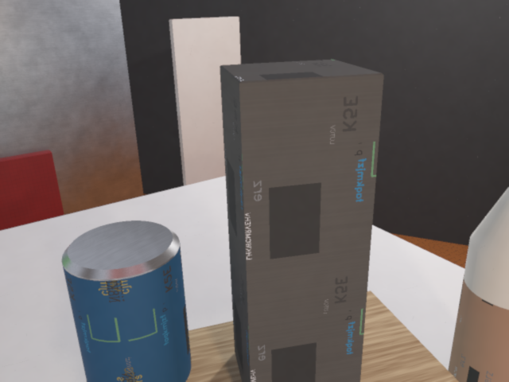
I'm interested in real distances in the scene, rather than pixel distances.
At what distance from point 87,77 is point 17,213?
0.58m

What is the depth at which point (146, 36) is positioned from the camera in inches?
109.83

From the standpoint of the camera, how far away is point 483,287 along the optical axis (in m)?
0.37

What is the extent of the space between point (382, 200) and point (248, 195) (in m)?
2.42

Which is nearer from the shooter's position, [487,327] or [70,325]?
[487,327]

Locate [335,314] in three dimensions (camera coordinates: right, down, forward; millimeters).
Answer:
(49, 75, 279)

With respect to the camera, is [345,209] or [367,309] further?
[367,309]

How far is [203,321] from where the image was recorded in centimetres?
59.1

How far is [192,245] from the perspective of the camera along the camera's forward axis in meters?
0.78

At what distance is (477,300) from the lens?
37.5cm

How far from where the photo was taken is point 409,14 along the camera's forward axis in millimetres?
2173

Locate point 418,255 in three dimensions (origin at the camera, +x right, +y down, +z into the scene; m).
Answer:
(0.258, 0.102, 0.729)

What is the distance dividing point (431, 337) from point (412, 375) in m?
0.24

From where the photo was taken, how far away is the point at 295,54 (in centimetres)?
246.0

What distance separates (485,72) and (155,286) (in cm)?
224.5

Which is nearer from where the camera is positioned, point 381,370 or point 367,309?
point 381,370

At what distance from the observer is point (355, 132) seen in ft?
0.78
